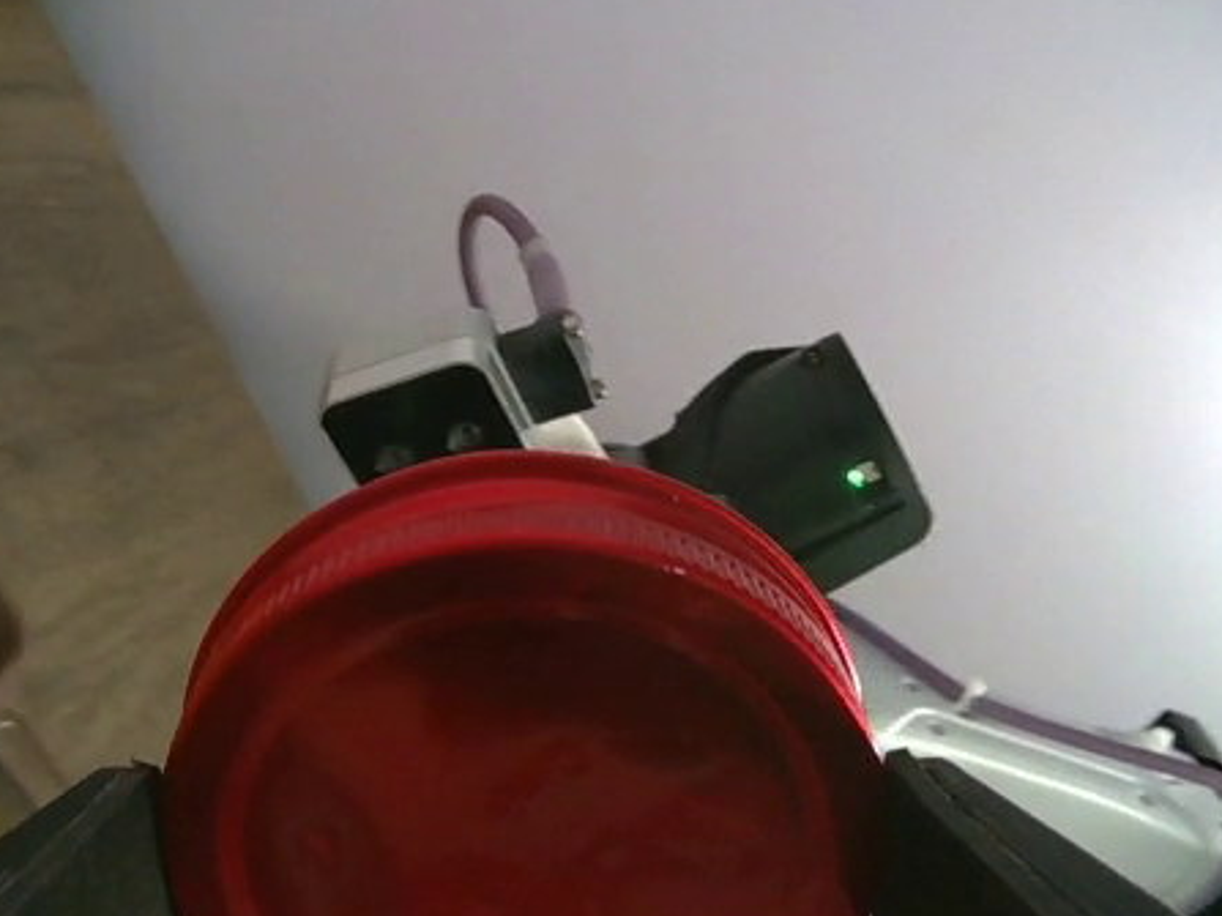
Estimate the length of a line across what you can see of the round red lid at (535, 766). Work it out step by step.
Actual size ≈ 5.8 cm
Edges: (168, 766), (878, 766)
Apparent size = 878 - 168 = 710 px
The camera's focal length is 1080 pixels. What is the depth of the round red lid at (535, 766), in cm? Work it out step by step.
Distance = focal length * actual size / apparent size = 1080 * 5.8 / 710 = 8.8 cm
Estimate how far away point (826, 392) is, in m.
0.329
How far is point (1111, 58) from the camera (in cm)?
67.9
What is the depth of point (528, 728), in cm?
8.6
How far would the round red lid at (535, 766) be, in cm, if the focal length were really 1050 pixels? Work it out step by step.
Distance = focal length * actual size / apparent size = 1050 * 5.8 / 710 = 8.6 cm
